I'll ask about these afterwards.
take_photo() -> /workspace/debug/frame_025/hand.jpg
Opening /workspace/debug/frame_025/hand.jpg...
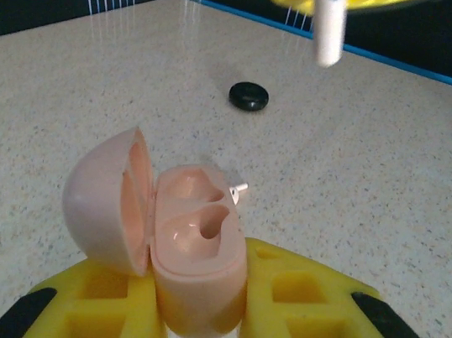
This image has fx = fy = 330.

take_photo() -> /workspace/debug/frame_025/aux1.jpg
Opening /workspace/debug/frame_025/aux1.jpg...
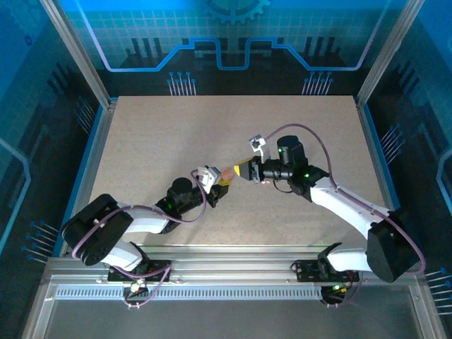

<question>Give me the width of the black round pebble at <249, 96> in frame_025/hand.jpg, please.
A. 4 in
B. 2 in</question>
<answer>B</answer>
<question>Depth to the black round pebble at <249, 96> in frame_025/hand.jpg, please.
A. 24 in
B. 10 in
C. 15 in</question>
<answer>C</answer>
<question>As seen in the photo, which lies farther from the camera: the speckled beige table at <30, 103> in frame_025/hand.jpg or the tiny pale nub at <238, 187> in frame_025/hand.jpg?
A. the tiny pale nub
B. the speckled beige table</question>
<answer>B</answer>
